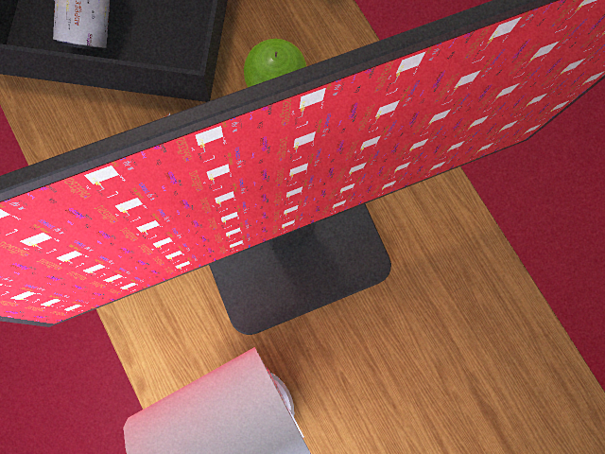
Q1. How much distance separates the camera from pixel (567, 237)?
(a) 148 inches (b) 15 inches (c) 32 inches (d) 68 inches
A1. d

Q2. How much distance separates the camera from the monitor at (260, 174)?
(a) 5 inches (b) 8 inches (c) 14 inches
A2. c

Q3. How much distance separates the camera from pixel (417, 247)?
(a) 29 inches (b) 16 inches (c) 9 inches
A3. a

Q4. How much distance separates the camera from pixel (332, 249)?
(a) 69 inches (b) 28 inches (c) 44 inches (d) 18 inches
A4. b

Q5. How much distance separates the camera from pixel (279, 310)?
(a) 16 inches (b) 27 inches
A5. b

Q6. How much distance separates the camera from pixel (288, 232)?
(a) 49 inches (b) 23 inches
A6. b

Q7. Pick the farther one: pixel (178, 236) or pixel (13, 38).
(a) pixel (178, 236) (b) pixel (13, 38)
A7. b

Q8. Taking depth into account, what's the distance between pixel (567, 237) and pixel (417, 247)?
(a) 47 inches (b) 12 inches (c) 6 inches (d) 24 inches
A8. a

